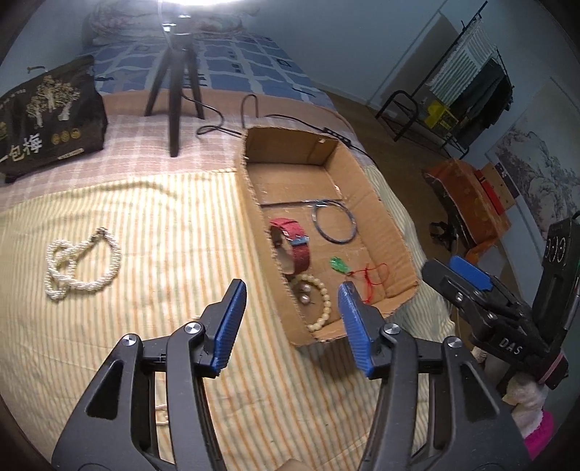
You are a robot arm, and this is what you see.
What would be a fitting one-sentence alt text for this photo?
A robot gripper reaches over a striped cloth where a cardboard box holds a few accessories.

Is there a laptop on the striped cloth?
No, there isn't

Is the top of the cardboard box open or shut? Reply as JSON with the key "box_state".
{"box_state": "open"}

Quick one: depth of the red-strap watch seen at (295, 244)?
8.0 inches

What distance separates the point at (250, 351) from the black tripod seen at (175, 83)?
13.1 inches

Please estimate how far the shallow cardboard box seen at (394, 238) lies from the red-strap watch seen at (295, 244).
6.1 inches

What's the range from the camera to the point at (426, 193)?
52.8 inches

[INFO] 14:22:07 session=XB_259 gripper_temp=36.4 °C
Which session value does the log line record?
The log line records the session as XB_259.

